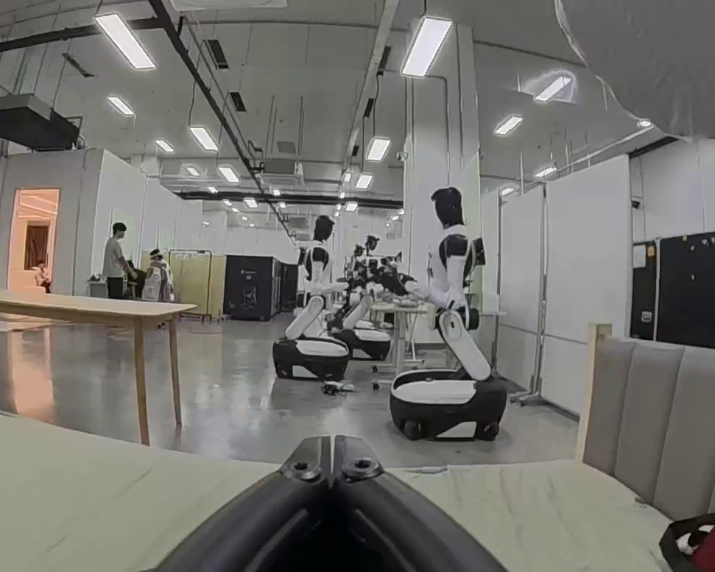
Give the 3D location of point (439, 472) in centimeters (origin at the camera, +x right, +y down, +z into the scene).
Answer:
(20.7, 46.6, 97.1)

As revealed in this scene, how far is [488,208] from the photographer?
4.36m

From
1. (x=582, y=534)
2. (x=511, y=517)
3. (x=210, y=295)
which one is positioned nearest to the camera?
(x=582, y=534)

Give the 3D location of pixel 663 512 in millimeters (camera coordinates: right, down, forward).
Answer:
(623, 464, 621)

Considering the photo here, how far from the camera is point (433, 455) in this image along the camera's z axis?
215.5cm

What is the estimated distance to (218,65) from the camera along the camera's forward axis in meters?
6.89

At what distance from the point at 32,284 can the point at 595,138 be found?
438.92 inches

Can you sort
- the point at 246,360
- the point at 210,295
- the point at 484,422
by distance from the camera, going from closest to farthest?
the point at 484,422 < the point at 246,360 < the point at 210,295

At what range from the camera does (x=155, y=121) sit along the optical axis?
281.70 inches

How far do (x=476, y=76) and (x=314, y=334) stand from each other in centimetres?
531.6

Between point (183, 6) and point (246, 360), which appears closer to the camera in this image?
point (183, 6)

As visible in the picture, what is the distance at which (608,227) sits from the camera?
2367mm

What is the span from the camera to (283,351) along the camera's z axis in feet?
12.17

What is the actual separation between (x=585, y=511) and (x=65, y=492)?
3.437 feet

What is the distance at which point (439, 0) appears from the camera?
5.11 meters

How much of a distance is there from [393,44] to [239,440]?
254.07 inches

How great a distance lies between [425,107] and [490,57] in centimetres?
181.2

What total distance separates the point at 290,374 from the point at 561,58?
685.9 cm

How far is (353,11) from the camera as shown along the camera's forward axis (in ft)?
17.86

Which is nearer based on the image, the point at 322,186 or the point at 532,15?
the point at 532,15

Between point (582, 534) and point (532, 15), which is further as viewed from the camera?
point (532, 15)

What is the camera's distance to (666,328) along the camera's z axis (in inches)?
135.04

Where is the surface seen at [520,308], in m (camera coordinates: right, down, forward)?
(1.455, 0.211, 3.541)
